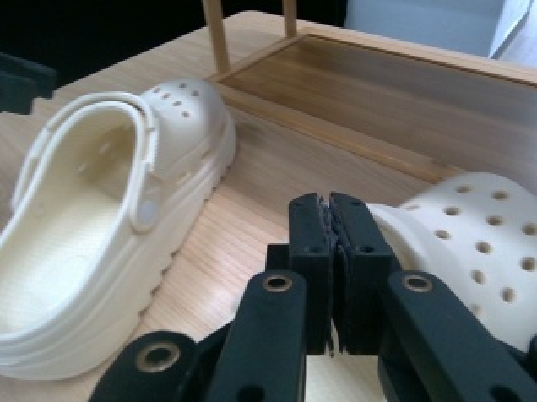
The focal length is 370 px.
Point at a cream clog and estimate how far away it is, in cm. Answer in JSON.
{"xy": [156, 181], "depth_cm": 23.6}
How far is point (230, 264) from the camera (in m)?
0.260
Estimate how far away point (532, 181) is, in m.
0.293
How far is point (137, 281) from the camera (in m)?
0.228
